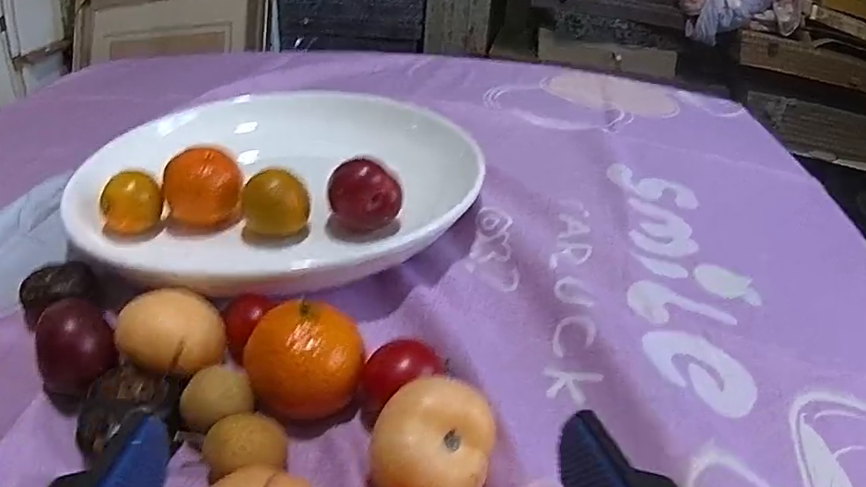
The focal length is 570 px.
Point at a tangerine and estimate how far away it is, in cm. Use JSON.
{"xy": [305, 352], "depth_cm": 20.0}
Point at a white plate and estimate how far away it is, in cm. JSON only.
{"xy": [300, 131], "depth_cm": 42.8}
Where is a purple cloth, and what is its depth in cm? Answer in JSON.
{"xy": [648, 268], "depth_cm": 29.1}
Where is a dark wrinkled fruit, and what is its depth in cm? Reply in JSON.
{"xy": [64, 281], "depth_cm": 26.0}
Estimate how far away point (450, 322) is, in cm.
25.5
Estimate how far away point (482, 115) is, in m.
0.489
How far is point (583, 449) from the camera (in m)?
0.094
